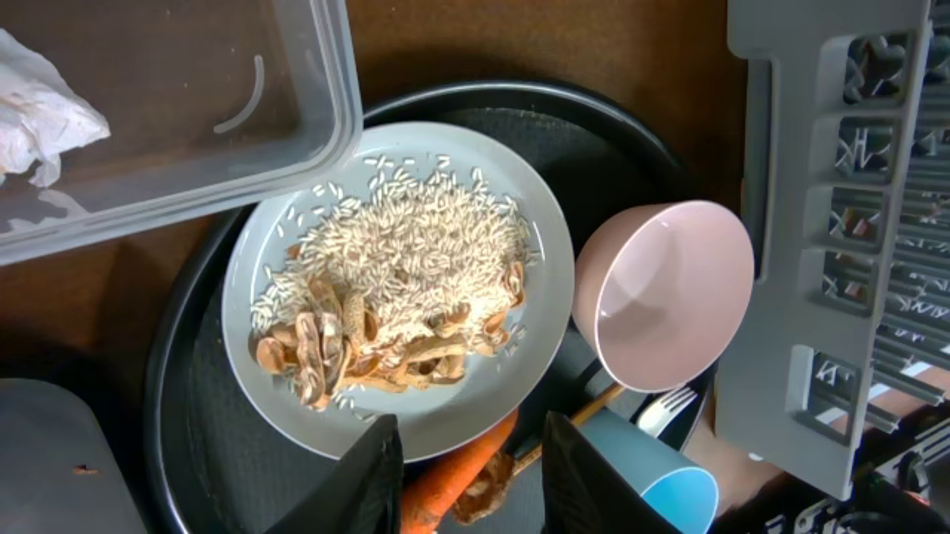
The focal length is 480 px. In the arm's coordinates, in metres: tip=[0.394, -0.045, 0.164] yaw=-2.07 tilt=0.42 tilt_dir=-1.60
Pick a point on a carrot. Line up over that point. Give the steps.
Carrot: pixel (468, 473)
Spot straight below the gripper: (356, 254)
Error right in the picture ≈ 0.059 m
Error up in the picture ≈ -0.141 m
Picture right, in the arm's axes = (cos(yaw), sin(yaw)) = (cos(-2.07), sin(-2.07)) = (-0.479, -0.878)
Picture up, in the arm's axes = (-sin(yaw), cos(yaw)) = (0.878, -0.479)
Move = error right × picture right + error up × picture up = 0.059 × (-0.479, -0.878) + (-0.141) × (0.878, -0.479) = (-0.152, 0.016) m
Target = tip + move = (0.394, -0.045) + (-0.152, 0.016) = (0.242, -0.029) m
Length of the move = √((-0.152)² + 0.016²) = 0.153 m
Lined up to begin with (within 0.02 m)? 0.153 ≥ 0.02, so no
